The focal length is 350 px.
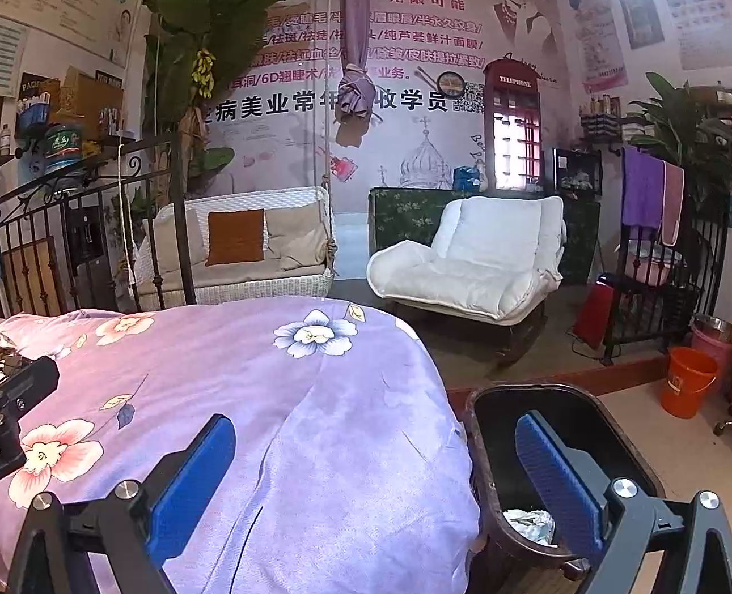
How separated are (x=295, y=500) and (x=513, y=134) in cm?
309.7

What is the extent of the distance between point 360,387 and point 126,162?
1.159 meters

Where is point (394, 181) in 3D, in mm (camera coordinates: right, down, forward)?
(230, -942, 2731)

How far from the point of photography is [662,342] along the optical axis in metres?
1.443

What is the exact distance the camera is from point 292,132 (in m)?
2.541

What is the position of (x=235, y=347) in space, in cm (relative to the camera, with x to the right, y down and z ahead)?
(-21.3, 8.0, 53.8)

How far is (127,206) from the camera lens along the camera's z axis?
992mm

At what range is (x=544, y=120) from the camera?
260.4 centimetres

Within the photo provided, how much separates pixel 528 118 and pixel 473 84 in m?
0.553

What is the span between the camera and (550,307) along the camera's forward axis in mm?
2083

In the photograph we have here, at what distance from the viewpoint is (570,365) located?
4.479ft

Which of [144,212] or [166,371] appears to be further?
[144,212]

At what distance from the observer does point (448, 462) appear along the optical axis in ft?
0.955

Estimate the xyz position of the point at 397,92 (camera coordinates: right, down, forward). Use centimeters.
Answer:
(24.1, -168.7, 250.5)

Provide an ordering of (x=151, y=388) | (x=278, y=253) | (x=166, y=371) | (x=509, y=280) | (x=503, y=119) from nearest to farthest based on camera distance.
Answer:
(x=151, y=388) → (x=166, y=371) → (x=509, y=280) → (x=278, y=253) → (x=503, y=119)

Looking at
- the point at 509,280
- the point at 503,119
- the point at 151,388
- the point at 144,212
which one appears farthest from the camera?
the point at 503,119

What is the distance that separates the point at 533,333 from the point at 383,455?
1573 millimetres

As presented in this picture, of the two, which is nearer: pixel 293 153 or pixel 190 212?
pixel 190 212

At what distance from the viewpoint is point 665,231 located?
1136 millimetres

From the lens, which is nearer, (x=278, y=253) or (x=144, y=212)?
(x=278, y=253)

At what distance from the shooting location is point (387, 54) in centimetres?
239.4

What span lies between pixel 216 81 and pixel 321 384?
260.6cm

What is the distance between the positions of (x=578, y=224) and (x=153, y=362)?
9.643 ft
